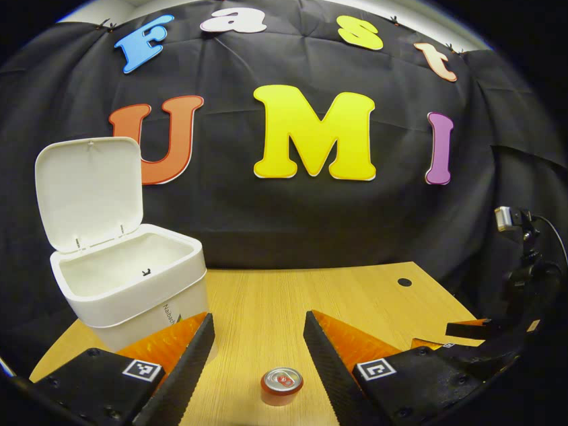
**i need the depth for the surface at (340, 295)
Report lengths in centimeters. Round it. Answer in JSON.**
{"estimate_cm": 56}

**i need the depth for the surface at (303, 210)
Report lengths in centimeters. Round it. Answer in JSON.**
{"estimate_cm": 58}

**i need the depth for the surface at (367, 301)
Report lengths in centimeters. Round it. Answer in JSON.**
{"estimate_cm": 52}

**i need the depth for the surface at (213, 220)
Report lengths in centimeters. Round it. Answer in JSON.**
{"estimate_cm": 57}

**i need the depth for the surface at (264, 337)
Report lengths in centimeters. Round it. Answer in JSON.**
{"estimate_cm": 40}

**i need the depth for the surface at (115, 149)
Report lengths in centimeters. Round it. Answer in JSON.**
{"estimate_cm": 26}

